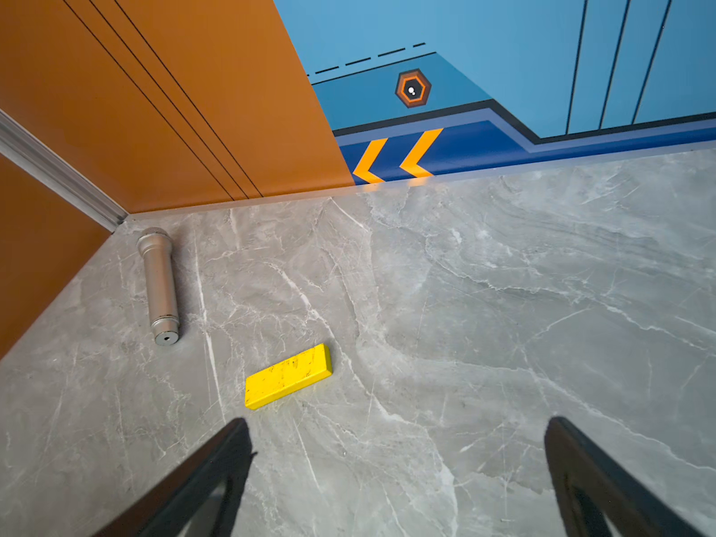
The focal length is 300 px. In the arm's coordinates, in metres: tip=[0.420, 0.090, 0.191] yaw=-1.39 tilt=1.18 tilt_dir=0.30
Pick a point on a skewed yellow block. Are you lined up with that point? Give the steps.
Skewed yellow block: pixel (295, 373)
Spot straight below the gripper: (465, 492)
Offset right in the picture ≈ -0.157 m
Offset up in the picture ≈ 0.093 m
Picture right, in the arm's axes = (cos(yaw), sin(yaw)) = (cos(-1.39), sin(-1.39)) = (0.180, -0.984)
Picture up, in the arm's axes = (-sin(yaw), cos(yaw)) = (0.984, 0.180)
Move = offset right · picture right + offset up · picture up = -0.157 · (0.180, -0.984) + 0.093 · (0.984, 0.180) = (0.063, 0.171) m
New position = tip + move = (0.420, 0.090) + (0.063, 0.171) = (0.483, 0.261) m
Distance to move = √(0.063² + 0.171²) = 0.182 m
Lined up (within 0.02 m)? 0.182 ≥ 0.02, so no
